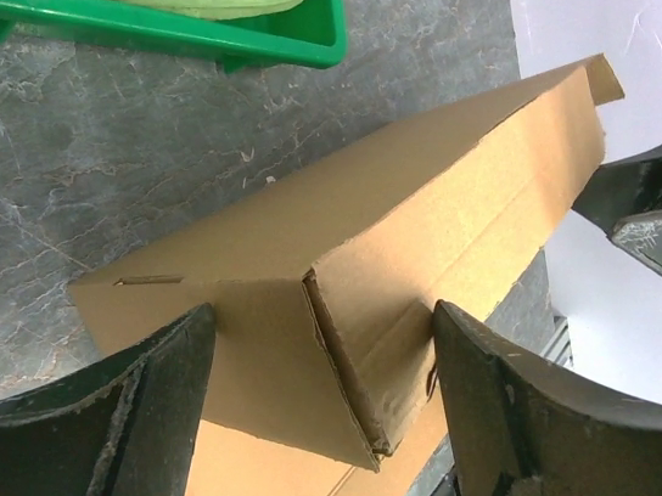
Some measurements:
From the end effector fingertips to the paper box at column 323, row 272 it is 3.6 cm.
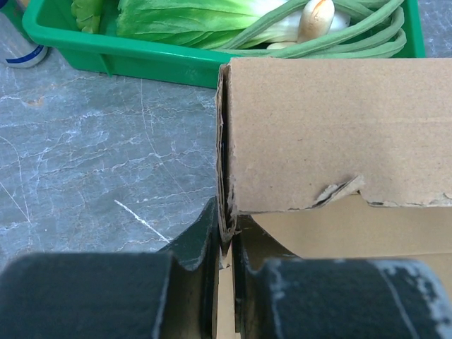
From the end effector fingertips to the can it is 27.5 cm.
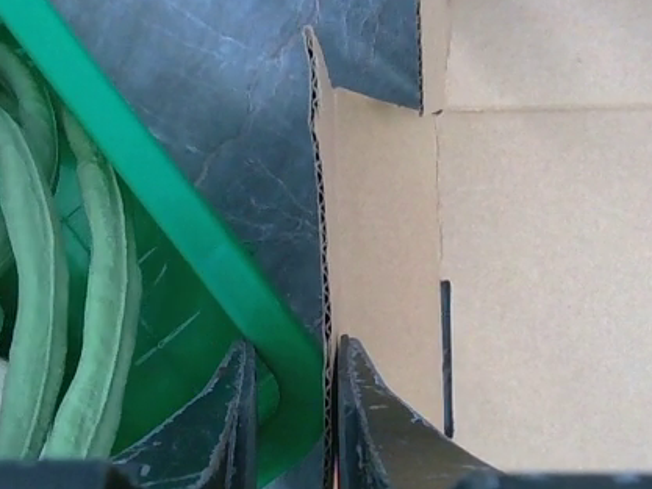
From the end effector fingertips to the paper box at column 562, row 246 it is 13.1 cm.
